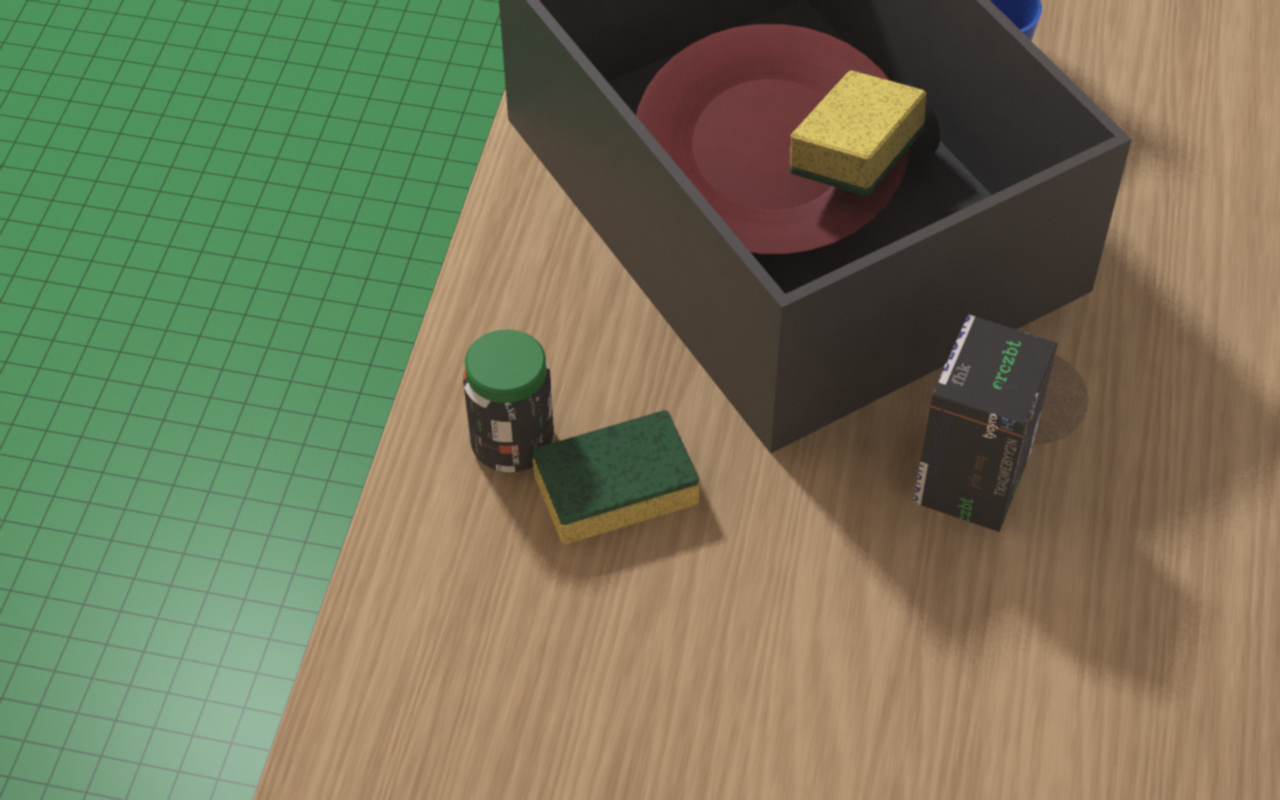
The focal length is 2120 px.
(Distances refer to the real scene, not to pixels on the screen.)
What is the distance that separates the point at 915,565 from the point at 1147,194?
414 mm

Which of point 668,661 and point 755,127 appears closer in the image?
point 668,661

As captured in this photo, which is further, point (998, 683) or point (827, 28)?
point (827, 28)

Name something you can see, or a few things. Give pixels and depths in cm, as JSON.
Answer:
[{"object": "box", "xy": [983, 422], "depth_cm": 142.8}, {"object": "plate", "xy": [749, 127], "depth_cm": 166.1}]

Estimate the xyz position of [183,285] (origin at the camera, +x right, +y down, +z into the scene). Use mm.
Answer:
(-599, -150, 2777)

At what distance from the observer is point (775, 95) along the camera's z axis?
1.674 m

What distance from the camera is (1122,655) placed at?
145.6 cm

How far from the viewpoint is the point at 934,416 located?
1.445 meters

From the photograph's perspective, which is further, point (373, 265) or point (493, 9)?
point (493, 9)

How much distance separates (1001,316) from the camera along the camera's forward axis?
1601 mm

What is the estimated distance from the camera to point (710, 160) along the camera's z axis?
5.404ft

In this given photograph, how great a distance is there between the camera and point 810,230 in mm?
1607

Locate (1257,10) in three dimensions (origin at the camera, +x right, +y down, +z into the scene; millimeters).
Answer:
(537, -339, 1841)

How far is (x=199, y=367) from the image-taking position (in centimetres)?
269.5

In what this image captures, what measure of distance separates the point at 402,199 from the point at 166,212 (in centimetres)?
31.8

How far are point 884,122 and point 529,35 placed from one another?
282 millimetres

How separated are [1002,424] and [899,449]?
15.1 centimetres

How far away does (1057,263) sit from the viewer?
1.588m
